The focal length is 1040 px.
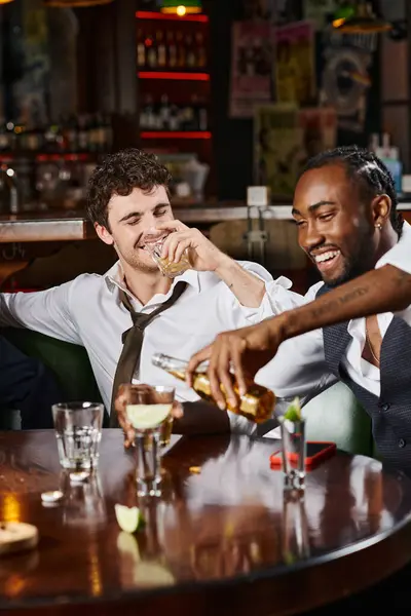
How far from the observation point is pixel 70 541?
1.52m

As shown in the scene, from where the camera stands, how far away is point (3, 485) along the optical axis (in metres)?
1.85

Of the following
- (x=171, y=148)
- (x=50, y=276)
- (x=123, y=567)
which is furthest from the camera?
(x=171, y=148)

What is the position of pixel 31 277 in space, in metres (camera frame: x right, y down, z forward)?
(-0.72, -0.12, 4.28)

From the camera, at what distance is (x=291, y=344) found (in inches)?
98.8

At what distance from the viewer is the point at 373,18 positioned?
7.33 meters

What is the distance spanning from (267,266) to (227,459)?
3.37 meters

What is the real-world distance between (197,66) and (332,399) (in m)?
6.08

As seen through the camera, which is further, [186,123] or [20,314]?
[186,123]

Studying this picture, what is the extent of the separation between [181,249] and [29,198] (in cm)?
475

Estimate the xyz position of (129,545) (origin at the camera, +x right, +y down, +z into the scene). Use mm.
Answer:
(-108, 341, 1492)

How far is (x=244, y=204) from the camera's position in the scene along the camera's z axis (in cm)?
561

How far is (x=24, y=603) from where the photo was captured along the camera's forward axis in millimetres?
1289

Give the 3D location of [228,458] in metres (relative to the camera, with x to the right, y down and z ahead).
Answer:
(0.04, 0.29, 2.01)

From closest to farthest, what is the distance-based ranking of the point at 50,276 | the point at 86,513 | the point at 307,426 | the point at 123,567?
the point at 123,567, the point at 86,513, the point at 307,426, the point at 50,276

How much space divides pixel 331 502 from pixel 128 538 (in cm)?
35

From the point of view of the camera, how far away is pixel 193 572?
1376 mm

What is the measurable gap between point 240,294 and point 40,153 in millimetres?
4871

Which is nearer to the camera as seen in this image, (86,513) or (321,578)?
(321,578)

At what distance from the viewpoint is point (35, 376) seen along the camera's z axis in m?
3.04

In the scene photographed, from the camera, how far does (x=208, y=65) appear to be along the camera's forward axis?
8477mm

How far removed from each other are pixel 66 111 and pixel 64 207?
6.80 ft
